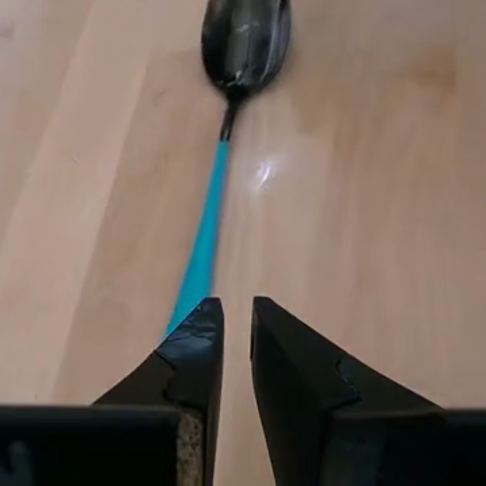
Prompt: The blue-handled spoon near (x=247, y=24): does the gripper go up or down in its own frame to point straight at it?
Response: It's up in the gripper's frame.

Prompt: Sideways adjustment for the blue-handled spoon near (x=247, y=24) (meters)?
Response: 0.014 m to the right or so.

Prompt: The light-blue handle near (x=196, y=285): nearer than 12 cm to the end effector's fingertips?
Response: yes

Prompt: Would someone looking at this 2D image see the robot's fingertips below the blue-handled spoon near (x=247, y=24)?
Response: Yes.

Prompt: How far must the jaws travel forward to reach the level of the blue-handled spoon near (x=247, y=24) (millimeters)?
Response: 120 mm in the pointing direction.

